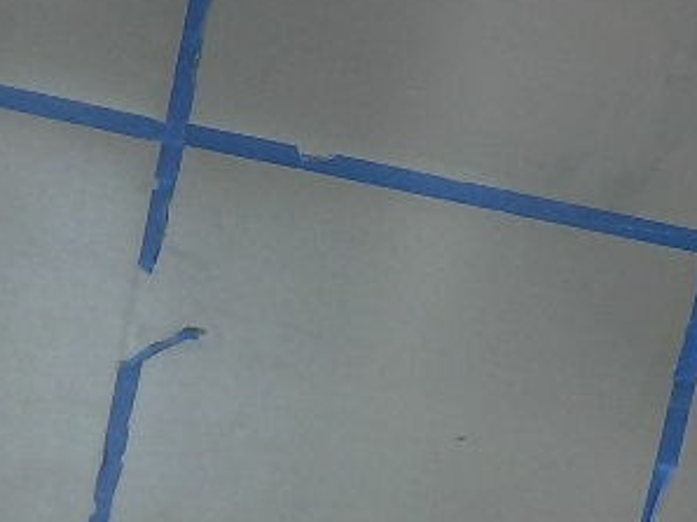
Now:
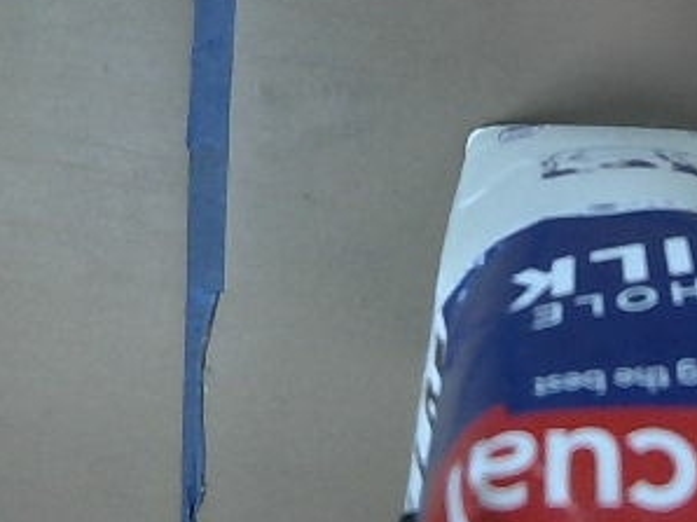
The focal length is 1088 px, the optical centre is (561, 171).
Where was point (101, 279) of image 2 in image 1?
[604, 455]
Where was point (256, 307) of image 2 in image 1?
[694, 478]
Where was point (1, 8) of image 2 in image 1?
[583, 295]
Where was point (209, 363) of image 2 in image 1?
[658, 511]
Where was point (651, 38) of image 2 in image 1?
out of view
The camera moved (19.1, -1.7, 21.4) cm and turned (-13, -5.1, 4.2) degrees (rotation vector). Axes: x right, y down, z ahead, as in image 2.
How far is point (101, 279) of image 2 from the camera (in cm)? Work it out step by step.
Match in image 1: (604, 455)
Lens distortion: small
Corrected for the turn = (604, 455) rotated by (13, 5.1, -4.2) degrees = (710, 196)
Disparity in x = 710 - 101 = 609 px
Pixels from centre = 710 - 561 = 149 px
Depth = (focal length · move right - pixels from centre · move ahead) / disparity = (1088 · 19.1 - 149 · 21.4) / 609 = (20780.8 - 3188.6) / 609 = 17592.2 / 609 = 28.9 cm
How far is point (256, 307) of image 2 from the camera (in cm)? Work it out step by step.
Match in image 1: (694, 478)
Lens distortion: small
Corrected for the turn = (694, 478) rotated by (13, 5.1, -4.2) degrees = (800, 212)
Disparity in x = 800 - 256 = 544 px
Pixels from centre = 800 - 561 = 239 px
Depth = (focal length · move right - pixels from centre · move ahead) / disparity = (1088 · 19.1 - 239 · 21.4) / 544 = (20780.8 - 5114.6) / 544 = 15666.2 / 544 = 28.8 cm
